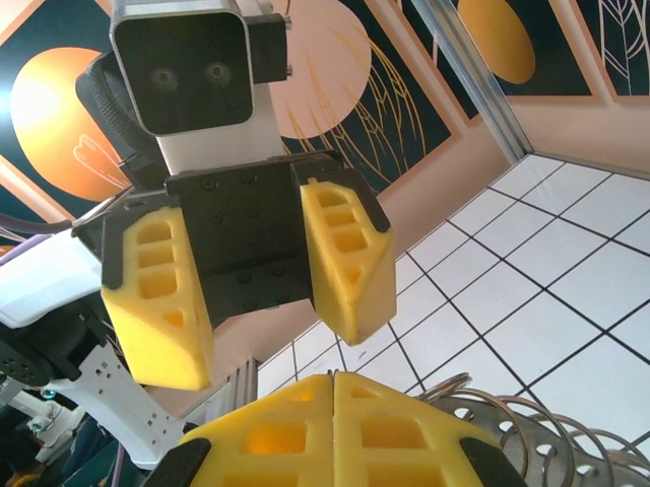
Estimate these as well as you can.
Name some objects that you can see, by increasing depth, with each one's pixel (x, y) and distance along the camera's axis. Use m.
abstract wall art: [523, 43]; 0.592 m
metal frame bar: [441, 17]; 0.695 m
abstract wall art: [54, 157]; 0.706 m
abstract wall art: [350, 91]; 0.745 m

